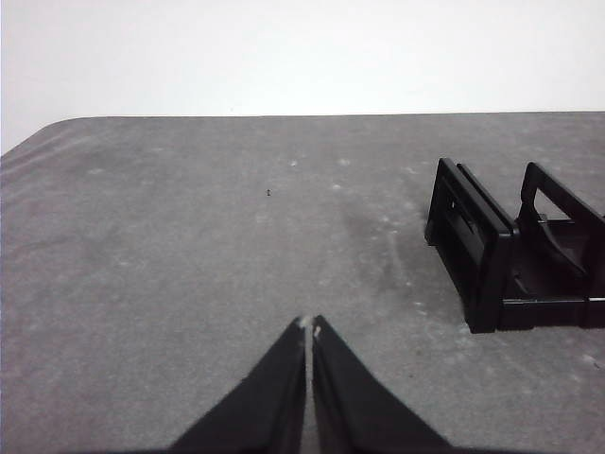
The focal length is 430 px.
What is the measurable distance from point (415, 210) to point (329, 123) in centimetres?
29.8

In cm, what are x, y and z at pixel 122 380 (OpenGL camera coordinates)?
(-11.3, -9.3, -26.1)

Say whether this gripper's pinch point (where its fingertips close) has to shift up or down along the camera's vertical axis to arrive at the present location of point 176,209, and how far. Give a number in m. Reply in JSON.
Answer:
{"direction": "up", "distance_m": 0.048}

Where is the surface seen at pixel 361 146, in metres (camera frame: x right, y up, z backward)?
(0.073, 0.115, -0.603)

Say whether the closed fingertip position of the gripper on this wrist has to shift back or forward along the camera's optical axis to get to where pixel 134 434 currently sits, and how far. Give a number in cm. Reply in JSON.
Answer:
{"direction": "forward", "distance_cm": 10.8}

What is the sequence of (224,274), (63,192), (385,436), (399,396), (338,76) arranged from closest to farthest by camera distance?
(385,436) → (399,396) → (224,274) → (63,192) → (338,76)

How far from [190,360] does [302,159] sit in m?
0.342

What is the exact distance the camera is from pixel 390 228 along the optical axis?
1.355 ft

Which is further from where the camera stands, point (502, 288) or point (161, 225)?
point (161, 225)

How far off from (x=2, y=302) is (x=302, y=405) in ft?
1.017

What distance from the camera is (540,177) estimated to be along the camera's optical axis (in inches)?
13.47

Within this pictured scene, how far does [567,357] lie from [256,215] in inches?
11.27

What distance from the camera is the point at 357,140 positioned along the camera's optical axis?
62.3 centimetres

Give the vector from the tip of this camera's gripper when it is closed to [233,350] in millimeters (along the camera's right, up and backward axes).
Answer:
(-51, -51, -158)

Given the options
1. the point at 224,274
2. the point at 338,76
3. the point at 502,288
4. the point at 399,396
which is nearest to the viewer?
the point at 399,396

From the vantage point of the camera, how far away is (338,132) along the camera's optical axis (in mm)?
652

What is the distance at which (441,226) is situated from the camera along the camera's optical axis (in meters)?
0.371

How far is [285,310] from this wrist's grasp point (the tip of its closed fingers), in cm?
19.4

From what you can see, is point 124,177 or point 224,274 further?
point 124,177

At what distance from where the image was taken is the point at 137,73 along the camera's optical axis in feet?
2.249

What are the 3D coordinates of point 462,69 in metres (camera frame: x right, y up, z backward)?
(0.250, 0.259, -0.707)

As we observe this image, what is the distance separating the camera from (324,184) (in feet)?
1.618

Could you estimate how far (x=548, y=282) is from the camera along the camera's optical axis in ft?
1.112

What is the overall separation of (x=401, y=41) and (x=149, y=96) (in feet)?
1.357

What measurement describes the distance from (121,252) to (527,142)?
0.551 m

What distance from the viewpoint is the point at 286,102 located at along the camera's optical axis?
0.720 metres

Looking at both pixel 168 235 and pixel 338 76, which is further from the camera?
pixel 338 76
